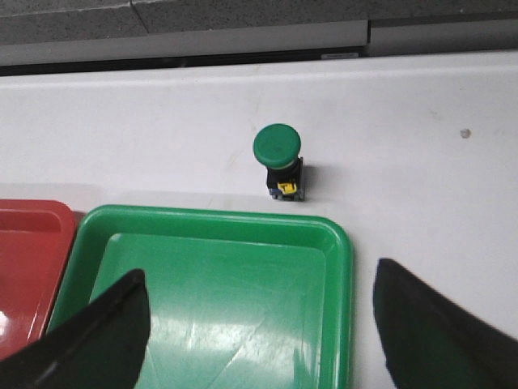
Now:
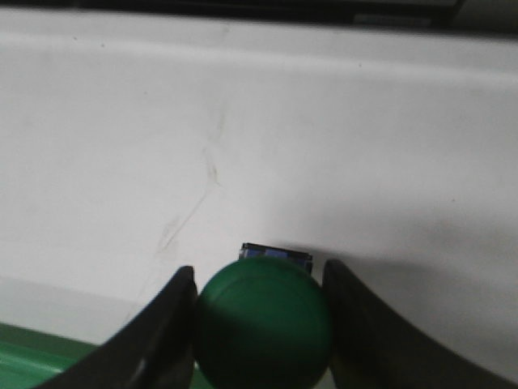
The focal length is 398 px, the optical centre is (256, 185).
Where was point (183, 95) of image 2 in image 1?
[237, 97]
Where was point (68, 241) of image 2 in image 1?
[179, 168]
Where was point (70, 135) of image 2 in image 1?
[179, 121]
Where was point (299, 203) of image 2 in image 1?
hidden
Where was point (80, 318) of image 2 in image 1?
[186, 202]
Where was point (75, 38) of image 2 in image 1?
[182, 79]
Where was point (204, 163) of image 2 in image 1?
[249, 126]
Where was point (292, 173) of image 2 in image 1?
[294, 125]
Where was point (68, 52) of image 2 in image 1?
[178, 85]
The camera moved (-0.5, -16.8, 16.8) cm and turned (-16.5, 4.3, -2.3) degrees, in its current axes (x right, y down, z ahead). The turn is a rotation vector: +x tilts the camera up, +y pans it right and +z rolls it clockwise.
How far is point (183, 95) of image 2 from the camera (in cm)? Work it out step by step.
In image 1: (237, 97)
Lens distortion: small
Without the rotation = (237, 97) rotated by (16.5, -4.3, 2.3) degrees = (209, -38)
Disparity in y = -38 - 95 = -133 px
Pixels from centre = -38 - 185 = -223 px
Depth = (focal length × move down - pixels from centre × move ahead) / disparity = (398 × (-16.8) - (-223) × 16.8) / (-133) = (-6686.4 - (-3746.4)) / (-133) = -2940 / (-133) = 22.1 cm
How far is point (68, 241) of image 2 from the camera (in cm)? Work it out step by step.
In image 1: (179, 168)
Lens distortion: small
Without the rotation = (179, 168) rotated by (16.5, -4.3, 2.3) degrees = (145, 43)
Disparity in y = 43 - 241 = -198 px
Pixels from centre = 43 - 185 = -142 px
Depth = (focal length × move down - pixels from centre × move ahead) / disparity = (398 × (-16.8) - (-142) × 16.8) / (-198) = (-6686.4 - (-2385.6)) / (-198) = -4300.8 / (-198) = 21.7 cm
